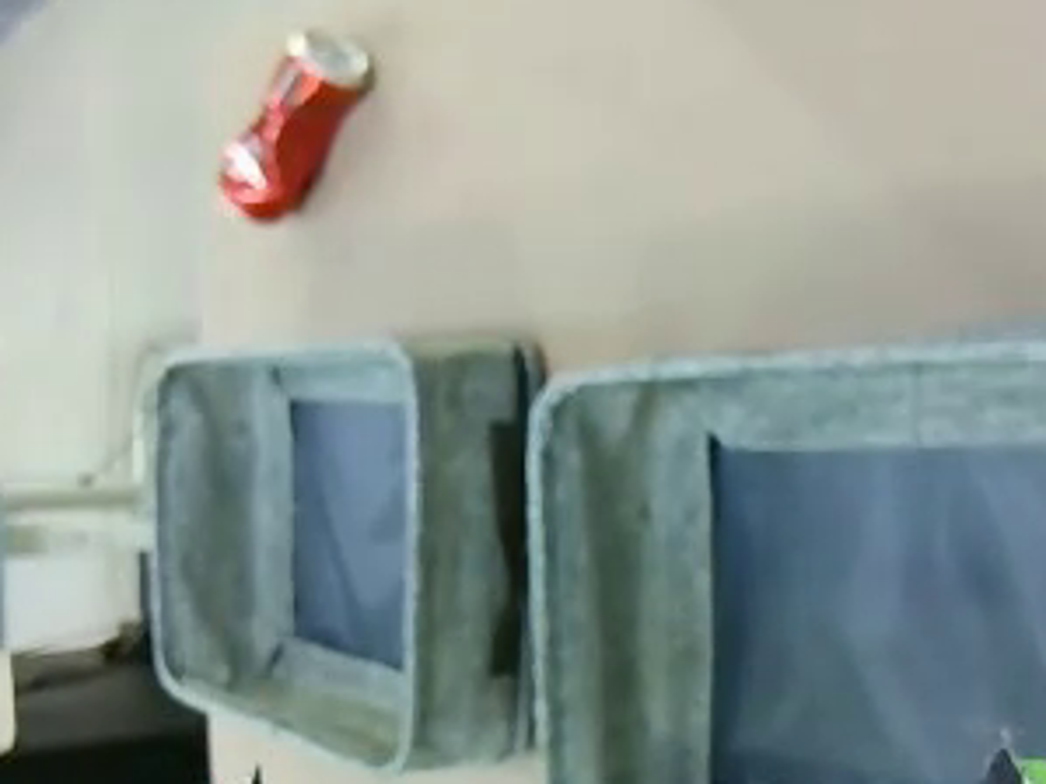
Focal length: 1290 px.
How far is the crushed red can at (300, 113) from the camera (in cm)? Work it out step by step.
Physical size ~ 13.0 cm
Opposite edges: (242, 212), (346, 38)
Size in pixels = sqrt((346 - 242)**2 + (212 - 38)**2) = 203 px
Distance = focal length * physical size / size in pixels = 1290 * 13.0 / 203 = 82.6 cm
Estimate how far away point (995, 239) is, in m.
0.466
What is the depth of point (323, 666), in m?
0.818
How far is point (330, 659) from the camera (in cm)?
81.5
